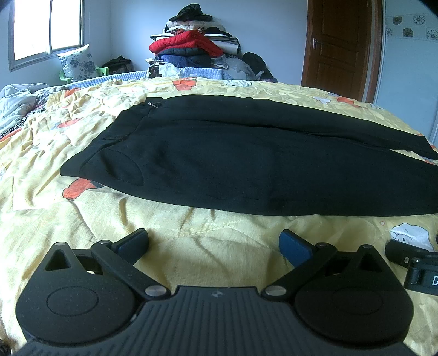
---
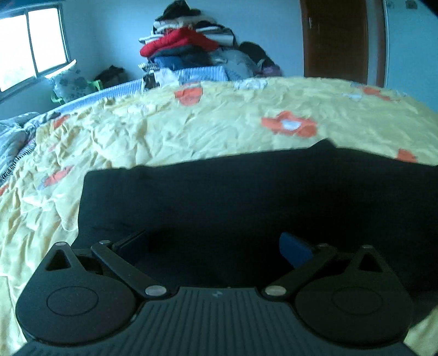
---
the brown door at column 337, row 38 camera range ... 164.4 cm
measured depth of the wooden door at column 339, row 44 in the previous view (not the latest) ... 175.1 cm
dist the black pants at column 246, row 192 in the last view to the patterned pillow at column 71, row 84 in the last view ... 227.9 cm
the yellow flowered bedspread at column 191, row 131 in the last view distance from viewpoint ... 33.2 cm
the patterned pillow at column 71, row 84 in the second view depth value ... 152.6 cm
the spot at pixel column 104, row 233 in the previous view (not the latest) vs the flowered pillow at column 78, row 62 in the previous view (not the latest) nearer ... the spot at pixel column 104, row 233 in the previous view (not the latest)
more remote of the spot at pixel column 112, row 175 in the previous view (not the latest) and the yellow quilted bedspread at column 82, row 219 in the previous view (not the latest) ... the spot at pixel column 112, row 175 in the previous view (not the latest)
